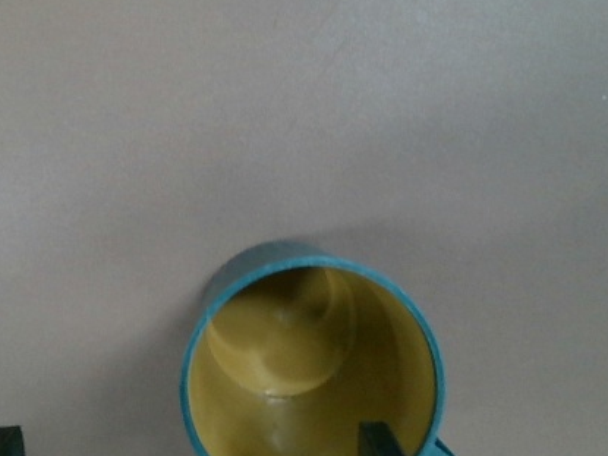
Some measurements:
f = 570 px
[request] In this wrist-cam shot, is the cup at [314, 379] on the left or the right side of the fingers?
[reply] Confirmed: right.
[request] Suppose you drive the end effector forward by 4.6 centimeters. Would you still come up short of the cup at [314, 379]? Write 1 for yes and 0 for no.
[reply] 1
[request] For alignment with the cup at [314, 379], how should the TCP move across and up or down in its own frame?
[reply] Shift 5.1 centimeters to the right and 2.2 centimeters down.
